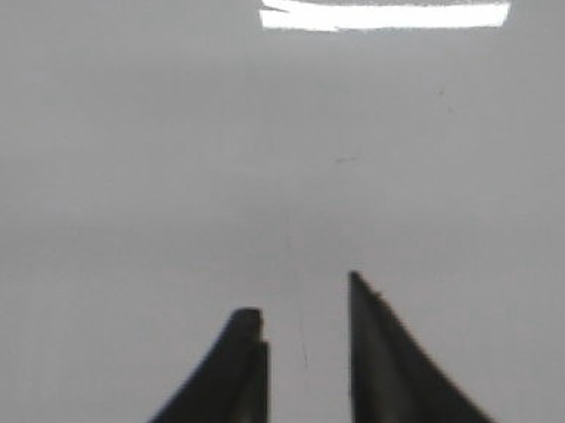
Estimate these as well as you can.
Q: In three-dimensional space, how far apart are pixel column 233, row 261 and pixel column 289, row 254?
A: 1.0 inches
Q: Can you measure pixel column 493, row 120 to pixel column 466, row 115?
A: 0.5 inches
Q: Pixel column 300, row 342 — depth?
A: 13.7 inches
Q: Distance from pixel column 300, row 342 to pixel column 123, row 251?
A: 3.7 inches
